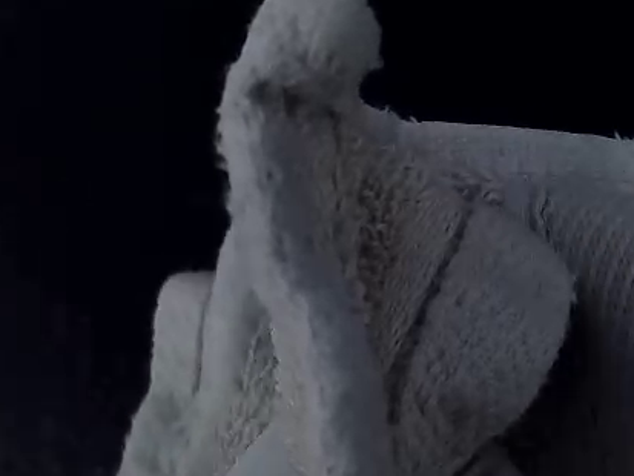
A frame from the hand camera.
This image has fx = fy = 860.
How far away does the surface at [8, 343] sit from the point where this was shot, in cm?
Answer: 29.6
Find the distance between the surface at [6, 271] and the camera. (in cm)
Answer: 31.2
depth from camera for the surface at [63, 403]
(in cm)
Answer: 26.1
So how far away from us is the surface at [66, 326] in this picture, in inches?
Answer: 10.7
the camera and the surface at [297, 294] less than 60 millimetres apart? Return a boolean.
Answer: false
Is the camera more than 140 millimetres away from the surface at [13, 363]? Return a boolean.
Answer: true
